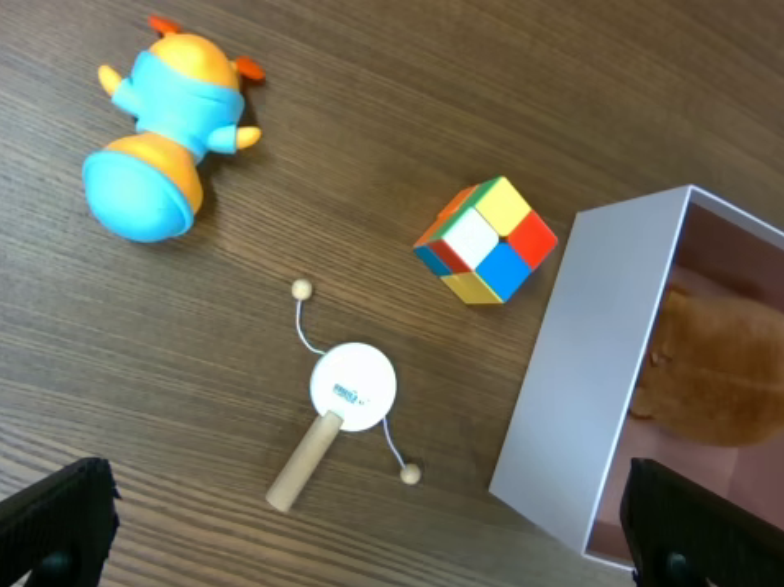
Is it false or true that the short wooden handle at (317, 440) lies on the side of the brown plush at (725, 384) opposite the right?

True

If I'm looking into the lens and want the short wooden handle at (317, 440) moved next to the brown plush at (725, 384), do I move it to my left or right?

Left

